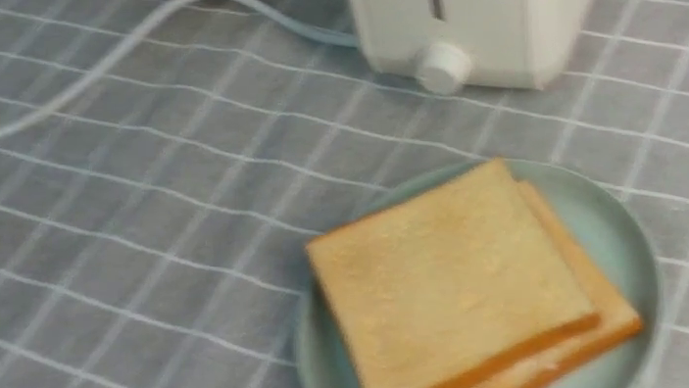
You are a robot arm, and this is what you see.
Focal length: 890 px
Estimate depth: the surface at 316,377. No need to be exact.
Roughly 442 millimetres from the viewpoint.
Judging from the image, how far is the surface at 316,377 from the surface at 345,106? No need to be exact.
It comes to 201 millimetres.
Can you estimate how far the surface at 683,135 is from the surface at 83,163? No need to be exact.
roughly 381 millimetres
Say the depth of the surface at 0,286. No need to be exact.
Maybe 562 millimetres.
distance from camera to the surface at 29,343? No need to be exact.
Looks like 528 millimetres.
